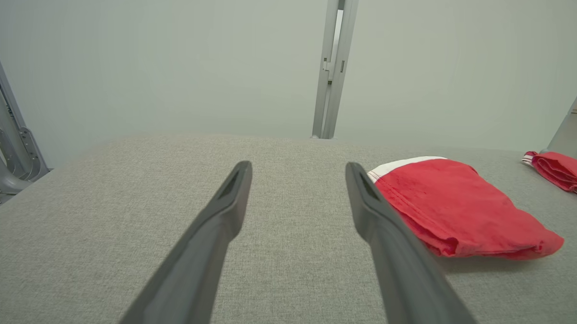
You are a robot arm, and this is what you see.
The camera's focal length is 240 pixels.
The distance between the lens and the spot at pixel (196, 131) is 82 centimeters.
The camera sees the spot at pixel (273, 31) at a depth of 68 centimeters.
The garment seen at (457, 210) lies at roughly 25 centimeters from the camera.
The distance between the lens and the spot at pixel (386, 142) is 87 centimeters.
